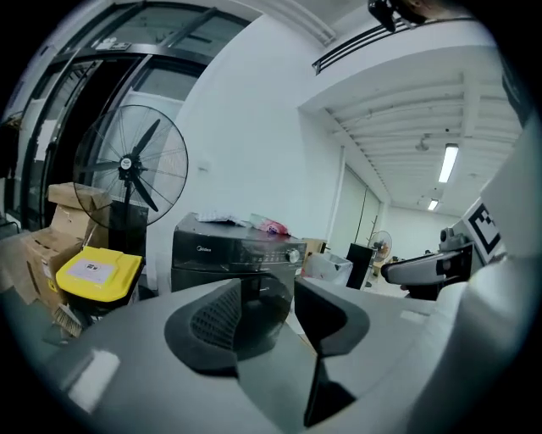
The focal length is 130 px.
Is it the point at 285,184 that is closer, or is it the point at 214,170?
the point at 214,170

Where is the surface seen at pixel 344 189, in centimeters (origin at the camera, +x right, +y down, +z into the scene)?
(149.8, -56.0, 237.6)

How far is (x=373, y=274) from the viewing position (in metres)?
3.025

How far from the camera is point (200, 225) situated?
49.0 cm

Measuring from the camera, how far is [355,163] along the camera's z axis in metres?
2.370

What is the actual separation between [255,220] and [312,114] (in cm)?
176.6

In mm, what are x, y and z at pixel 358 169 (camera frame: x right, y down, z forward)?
(2038, -1091, 2535)

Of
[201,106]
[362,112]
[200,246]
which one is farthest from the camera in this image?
[362,112]

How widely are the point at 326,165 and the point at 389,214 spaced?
4.666 m

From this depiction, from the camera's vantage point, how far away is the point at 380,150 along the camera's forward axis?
1.888m

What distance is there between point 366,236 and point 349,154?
2.703 meters

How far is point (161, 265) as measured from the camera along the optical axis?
0.756 metres

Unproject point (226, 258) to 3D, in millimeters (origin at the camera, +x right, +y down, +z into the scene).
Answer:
(-156, 145, 423)

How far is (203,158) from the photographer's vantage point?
958mm

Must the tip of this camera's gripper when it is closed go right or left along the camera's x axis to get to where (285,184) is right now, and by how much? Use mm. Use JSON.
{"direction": "right", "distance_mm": 161}

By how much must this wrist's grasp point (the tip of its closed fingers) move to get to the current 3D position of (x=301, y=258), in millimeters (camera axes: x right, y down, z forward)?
(143, 154, 505)

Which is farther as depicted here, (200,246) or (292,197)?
(292,197)

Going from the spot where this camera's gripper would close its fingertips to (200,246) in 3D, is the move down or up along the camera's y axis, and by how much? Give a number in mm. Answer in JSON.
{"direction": "down", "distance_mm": 43}

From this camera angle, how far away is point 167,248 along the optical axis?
88.3 centimetres

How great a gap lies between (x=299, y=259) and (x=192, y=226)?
0.500 meters

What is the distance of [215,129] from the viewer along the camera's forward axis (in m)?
0.957

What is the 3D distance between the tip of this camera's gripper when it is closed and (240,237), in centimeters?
36.5

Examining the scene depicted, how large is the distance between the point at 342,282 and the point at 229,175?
1877 mm

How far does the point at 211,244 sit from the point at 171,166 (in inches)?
26.85

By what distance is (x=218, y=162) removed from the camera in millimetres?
1030

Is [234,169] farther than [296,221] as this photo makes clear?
No

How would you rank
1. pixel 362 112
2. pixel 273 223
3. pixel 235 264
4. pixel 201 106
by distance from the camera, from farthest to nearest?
pixel 362 112, pixel 201 106, pixel 273 223, pixel 235 264
